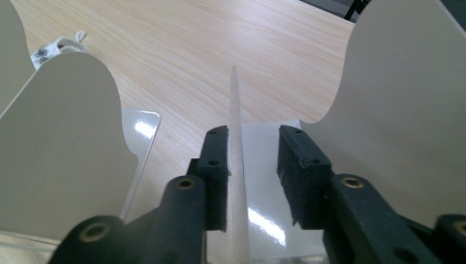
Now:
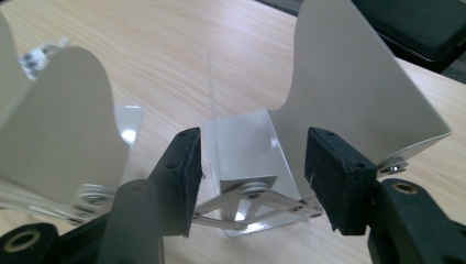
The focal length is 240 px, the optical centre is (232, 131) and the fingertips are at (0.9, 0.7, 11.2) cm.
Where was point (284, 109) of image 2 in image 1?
[323, 122]
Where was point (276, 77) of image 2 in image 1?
[307, 79]
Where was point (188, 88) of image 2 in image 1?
[211, 89]
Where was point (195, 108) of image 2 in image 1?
[218, 111]
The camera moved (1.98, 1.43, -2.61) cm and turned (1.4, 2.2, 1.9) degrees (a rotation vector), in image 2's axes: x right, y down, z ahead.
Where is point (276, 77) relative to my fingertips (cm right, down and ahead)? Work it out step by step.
Match in image 1: (307, 79)
Lens distortion: small
Corrected for the turn = (307, 79) rotated by (-1.4, -2.2, -1.9) degrees = (295, 83)
Shift in x = 295 - 276 = 19 px
Pixels from centre = 295 - 232 = 63 px
Depth = (focal length · move right - pixels from centre · move ahead) / shift = (240 · 1.98 - 63 · (-2.61)) / 19 = (475.2 - (-164.43)) / 19 = 639.63 / 19 = 33.7 cm
Right of the camera = (x - centre x) · depth / focal length = (276 - 232) · 33.7 / 240 = 6.2 cm
Down from the camera = (y - centre y) · depth / focal length = (77 - 131) · 33.7 / 240 = -7.6 cm
Offset = (right, down, depth) - fingertips = (6.2, -7.6, 33.7) - (0.9, 0.7, 11.2) = (5.3, -8.3, 22.5) cm
Between the fingers? no
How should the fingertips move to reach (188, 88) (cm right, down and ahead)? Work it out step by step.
Match in image 1: (211, 89)
Lens distortion: small
Corrected for the turn = (211, 89) rotated by (-1.4, -2.2, -1.9) degrees = (200, 96)
Shift in x = 200 - 188 = 12 px
Pixels from centre = 200 - 232 = -32 px
Depth = (focal length · move right - pixels from centre · move ahead) / shift = (240 · 1.98 - (-32) · (-2.61)) / 12 = (475.2 - 83.52) / 12 = 391.68 / 12 = 32.6 cm
Right of the camera = (x - centre x) · depth / focal length = (188 - 232) · 32.6 / 240 = -6.0 cm
Down from the camera = (y - centre y) · depth / focal length = (88 - 131) · 32.6 / 240 = -5.8 cm
Offset = (right, down, depth) - fingertips = (-6.0, -5.8, 32.6) - (0.9, 0.7, 11.2) = (-6.9, -6.5, 21.4) cm
Between the fingers? no
